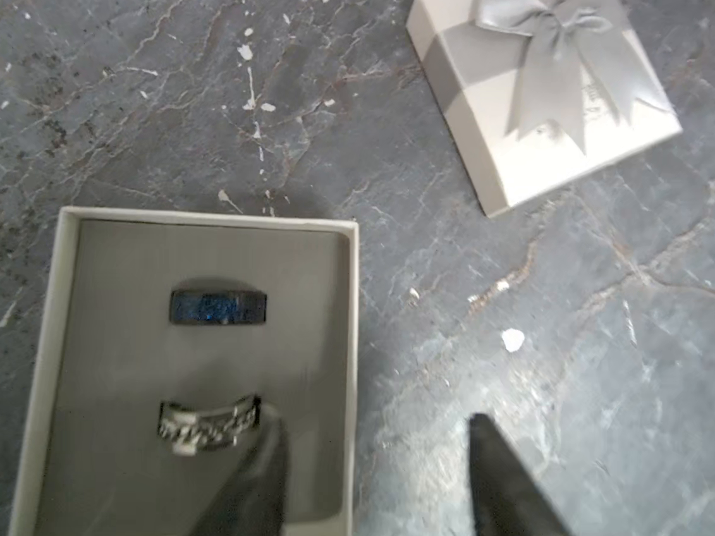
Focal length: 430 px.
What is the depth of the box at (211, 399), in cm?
11.9
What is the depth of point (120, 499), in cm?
11.7
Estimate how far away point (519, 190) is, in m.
0.14
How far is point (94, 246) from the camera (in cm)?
12.8
